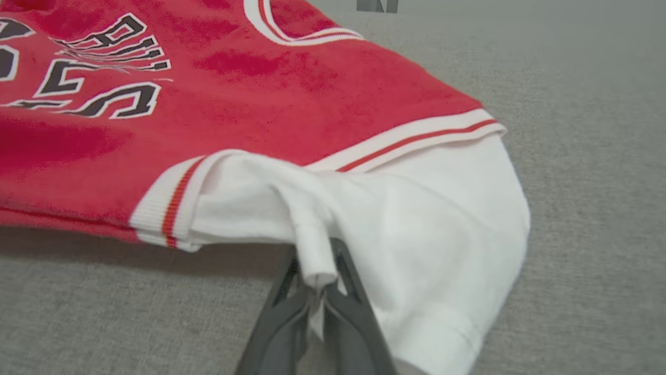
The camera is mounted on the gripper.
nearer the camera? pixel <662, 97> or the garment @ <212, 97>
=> The garment @ <212, 97> is closer to the camera.
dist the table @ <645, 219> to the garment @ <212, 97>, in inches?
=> About 7.2 in apart.
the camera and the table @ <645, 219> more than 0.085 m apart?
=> yes
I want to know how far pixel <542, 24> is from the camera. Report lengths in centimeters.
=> About 29.6 cm.
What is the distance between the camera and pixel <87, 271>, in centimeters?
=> Looks like 11.8 cm.
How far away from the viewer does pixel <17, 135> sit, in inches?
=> About 5.1 in.
